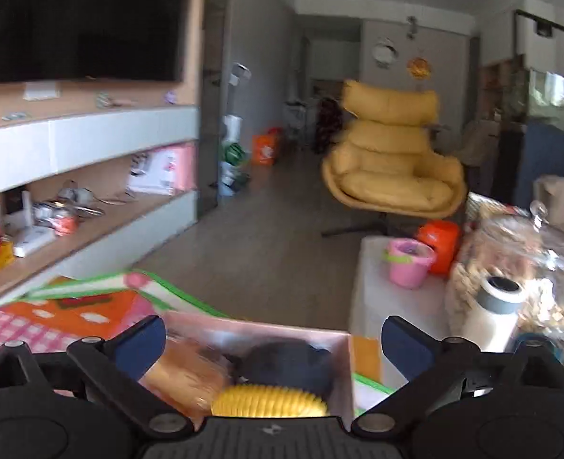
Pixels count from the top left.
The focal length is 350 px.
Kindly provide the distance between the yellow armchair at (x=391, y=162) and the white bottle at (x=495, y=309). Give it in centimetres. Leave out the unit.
175
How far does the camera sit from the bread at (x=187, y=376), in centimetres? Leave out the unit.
26
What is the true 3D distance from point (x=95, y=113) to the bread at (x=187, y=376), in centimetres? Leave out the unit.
129
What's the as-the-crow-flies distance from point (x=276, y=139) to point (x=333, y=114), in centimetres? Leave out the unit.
80
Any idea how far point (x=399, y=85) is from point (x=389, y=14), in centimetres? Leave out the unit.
113
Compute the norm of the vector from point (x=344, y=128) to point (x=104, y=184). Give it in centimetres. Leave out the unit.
280
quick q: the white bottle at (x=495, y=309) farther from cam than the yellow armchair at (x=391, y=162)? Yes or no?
no
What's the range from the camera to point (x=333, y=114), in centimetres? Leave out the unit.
373
